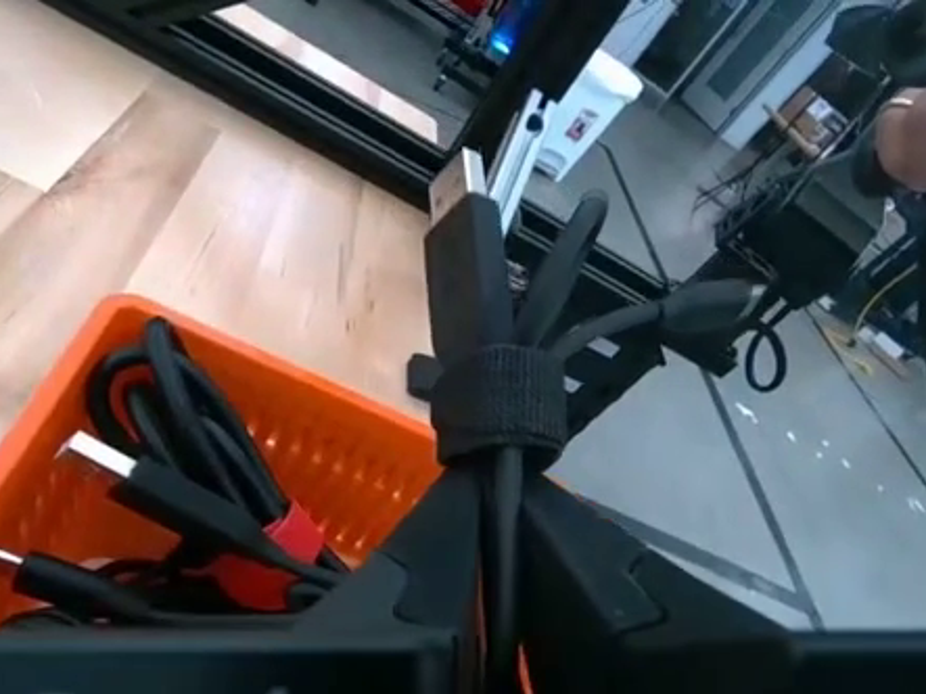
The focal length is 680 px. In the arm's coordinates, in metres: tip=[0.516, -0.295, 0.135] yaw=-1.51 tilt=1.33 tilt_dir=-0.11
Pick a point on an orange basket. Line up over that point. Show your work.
Orange basket: at (316, 427)
Where the gripper would land: (496, 500)
Gap right in the image ~ -0.011 m
Gap up in the image ~ 0.072 m
Image right, in the arm's axes = (cos(yaw), sin(yaw)) = (cos(-1.51), sin(-1.51)) = (0.061, -0.998)
Image up, in the arm's axes = (-sin(yaw), cos(yaw)) = (0.998, 0.061)
Move = gap right * image right + gap up * image up = -0.011 * (0.061, -0.998) + 0.072 * (0.998, 0.061) = (0.071, 0.015) m
Goal = tip + move = (0.516, -0.295) + (0.071, 0.015) = (0.587, -0.280) m
Distance to move = sqrt(0.071**2 + 0.015**2) = 0.073 m
Lined up already (within 0.02 m)? 0.073 >= 0.02, so no
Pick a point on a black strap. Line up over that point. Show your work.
Black strap: at (490, 398)
Where the gripper would land: (496, 500)
Gap right in the image ~ -0.012 m
Gap up in the image ~ 0.005 m
Image right, in the arm's axes = (cos(yaw), sin(yaw)) = (cos(-1.51), sin(-1.51)) = (0.061, -0.998)
Image up, in the arm's axes = (-sin(yaw), cos(yaw)) = (0.998, 0.061)
Move = gap right * image right + gap up * image up = -0.012 * (0.061, -0.998) + 0.005 * (0.998, 0.061) = (0.004, 0.012) m
Goal = tip + move = (0.516, -0.295) + (0.004, 0.012) = (0.520, -0.283) m
Distance to move = sqrt(0.004**2 + 0.012**2) = 0.013 m
Lined up already (within 0.02 m)? 0.013 < 0.02, so yes
